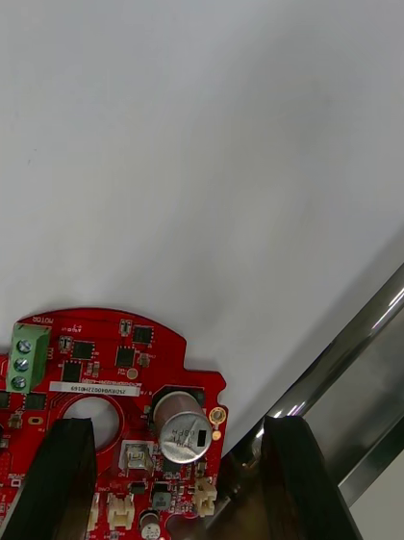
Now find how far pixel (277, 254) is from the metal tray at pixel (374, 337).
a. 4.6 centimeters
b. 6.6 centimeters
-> a. 4.6 centimeters
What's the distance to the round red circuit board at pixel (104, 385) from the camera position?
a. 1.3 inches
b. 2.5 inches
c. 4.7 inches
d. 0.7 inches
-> c. 4.7 inches
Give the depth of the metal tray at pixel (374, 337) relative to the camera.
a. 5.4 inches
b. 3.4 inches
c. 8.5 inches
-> a. 5.4 inches
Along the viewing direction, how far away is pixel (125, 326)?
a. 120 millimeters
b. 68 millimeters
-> a. 120 millimeters
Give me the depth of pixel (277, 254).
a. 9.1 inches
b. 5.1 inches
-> b. 5.1 inches
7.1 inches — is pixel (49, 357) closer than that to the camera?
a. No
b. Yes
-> b. Yes
